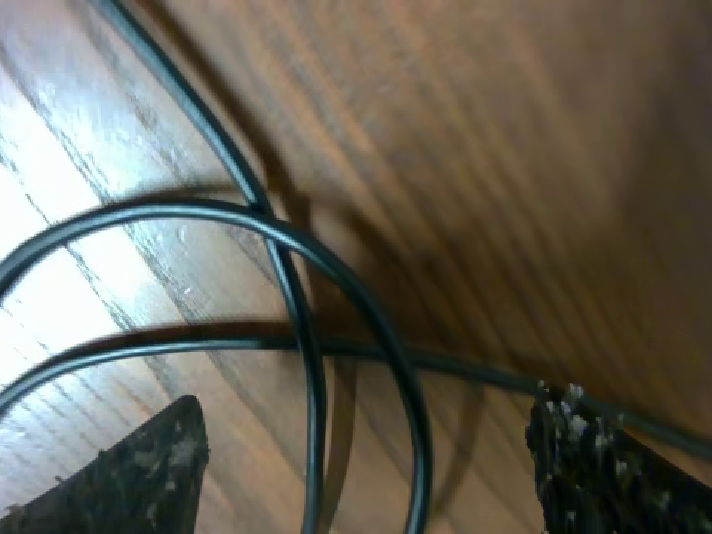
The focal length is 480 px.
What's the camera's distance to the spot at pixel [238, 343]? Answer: 0.119 metres
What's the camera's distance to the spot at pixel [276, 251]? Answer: 0.110 metres
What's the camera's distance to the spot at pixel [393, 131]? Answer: 0.105 metres
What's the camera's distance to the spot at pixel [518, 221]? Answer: 0.113 metres
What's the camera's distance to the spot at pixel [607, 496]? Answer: 0.074 metres
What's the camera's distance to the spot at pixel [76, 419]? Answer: 0.125 metres
